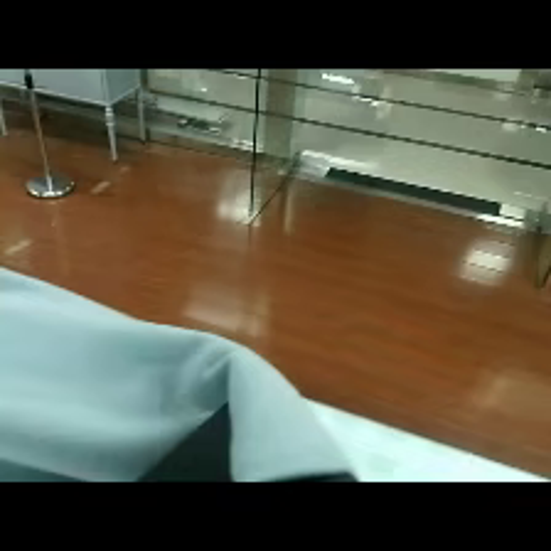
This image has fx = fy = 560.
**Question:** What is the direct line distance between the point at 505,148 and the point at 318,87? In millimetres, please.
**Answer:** My estimate is 621 millimetres.

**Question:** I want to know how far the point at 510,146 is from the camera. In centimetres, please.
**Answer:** 172.4 centimetres, roughly.

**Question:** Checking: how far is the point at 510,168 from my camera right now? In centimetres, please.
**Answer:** Maybe 173.9 centimetres.

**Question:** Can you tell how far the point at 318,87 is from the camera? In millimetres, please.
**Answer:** Around 1878 millimetres.

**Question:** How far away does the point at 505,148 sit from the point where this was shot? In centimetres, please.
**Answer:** It's roughly 173.1 centimetres from the lens.

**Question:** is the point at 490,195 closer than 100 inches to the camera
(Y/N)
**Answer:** Y

